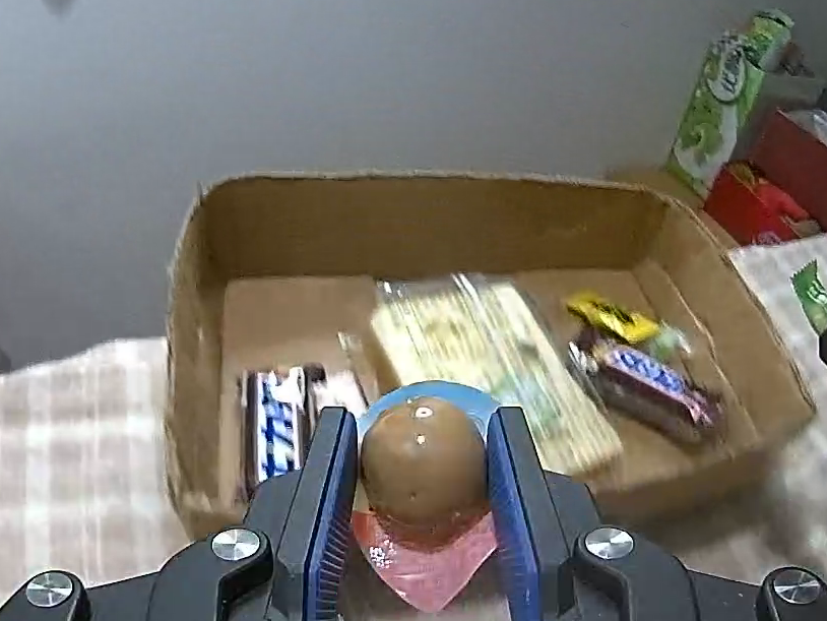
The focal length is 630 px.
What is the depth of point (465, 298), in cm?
27.3
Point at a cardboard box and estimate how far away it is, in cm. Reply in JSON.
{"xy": [278, 260], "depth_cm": 31.3}
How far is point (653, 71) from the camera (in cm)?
84.9
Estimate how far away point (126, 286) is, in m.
0.732
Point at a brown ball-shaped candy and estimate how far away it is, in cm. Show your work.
Location: (420, 452)
Endpoints: (366, 491), (481, 440)
Size in pixels = sqrt((481 - 366)^2 + (491 - 440)^2) = 126 px
True size: about 2.5 cm
Distance = focal length * true size / size in pixels = 630 * 2.5 / 126 = 12.5 cm
